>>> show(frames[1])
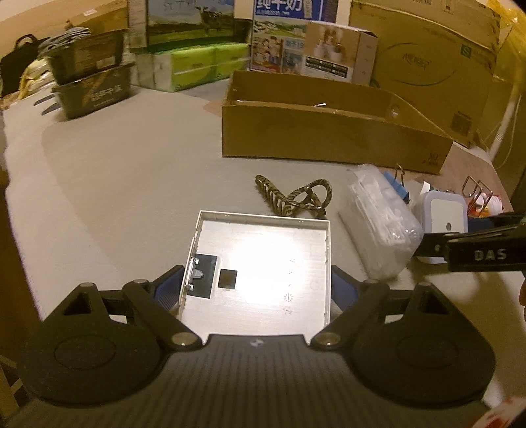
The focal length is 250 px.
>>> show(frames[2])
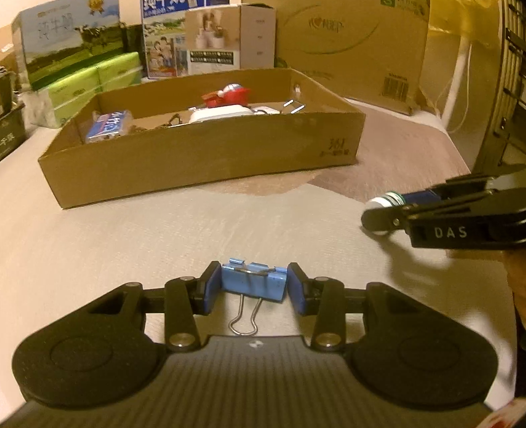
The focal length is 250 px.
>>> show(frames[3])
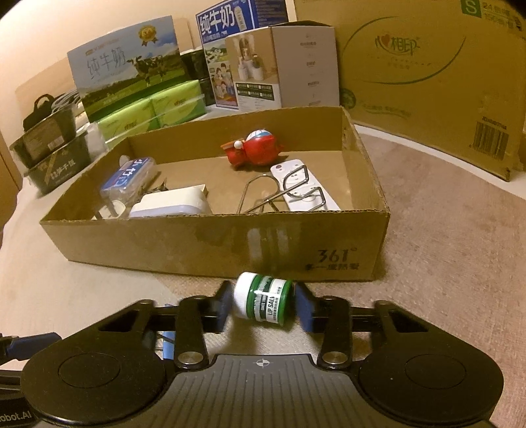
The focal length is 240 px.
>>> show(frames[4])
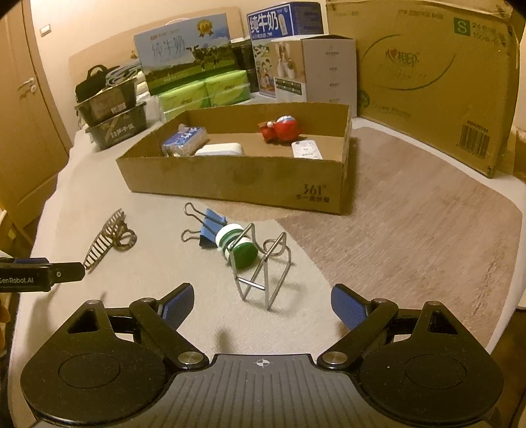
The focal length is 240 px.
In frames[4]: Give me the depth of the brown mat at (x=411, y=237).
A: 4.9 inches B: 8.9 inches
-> B
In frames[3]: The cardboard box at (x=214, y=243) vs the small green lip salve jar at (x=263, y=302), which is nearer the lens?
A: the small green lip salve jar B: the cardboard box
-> A
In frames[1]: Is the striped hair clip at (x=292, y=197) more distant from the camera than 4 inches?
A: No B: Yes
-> B
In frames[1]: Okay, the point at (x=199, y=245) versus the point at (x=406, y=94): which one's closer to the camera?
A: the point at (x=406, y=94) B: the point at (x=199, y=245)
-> B
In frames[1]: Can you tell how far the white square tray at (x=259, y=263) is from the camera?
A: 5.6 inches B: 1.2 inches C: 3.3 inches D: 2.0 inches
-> A
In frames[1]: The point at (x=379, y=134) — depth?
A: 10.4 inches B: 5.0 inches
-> A
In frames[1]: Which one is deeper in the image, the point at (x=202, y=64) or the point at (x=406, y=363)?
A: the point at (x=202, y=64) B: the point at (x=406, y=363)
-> A
